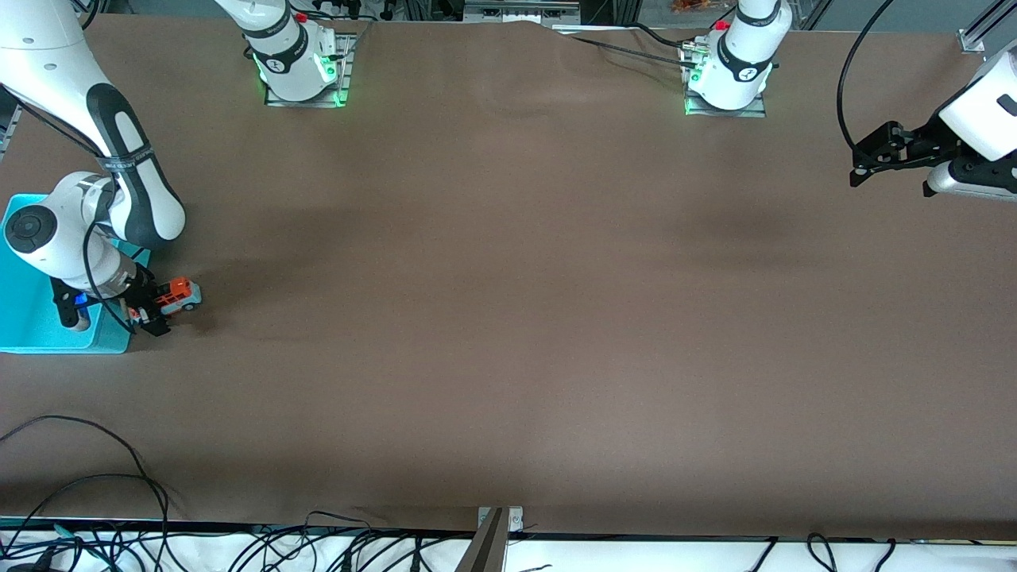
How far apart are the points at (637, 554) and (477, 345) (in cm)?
48.8
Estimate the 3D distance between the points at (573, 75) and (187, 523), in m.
1.24
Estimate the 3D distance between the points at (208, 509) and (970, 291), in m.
1.60
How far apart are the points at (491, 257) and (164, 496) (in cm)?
77.2
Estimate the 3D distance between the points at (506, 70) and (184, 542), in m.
1.20
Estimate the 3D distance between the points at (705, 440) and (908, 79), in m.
1.05
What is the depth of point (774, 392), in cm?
103.1
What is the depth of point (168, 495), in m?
0.97
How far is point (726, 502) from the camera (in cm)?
96.7
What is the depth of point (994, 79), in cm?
45.6
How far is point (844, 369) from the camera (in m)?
1.05
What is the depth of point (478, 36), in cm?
130.1
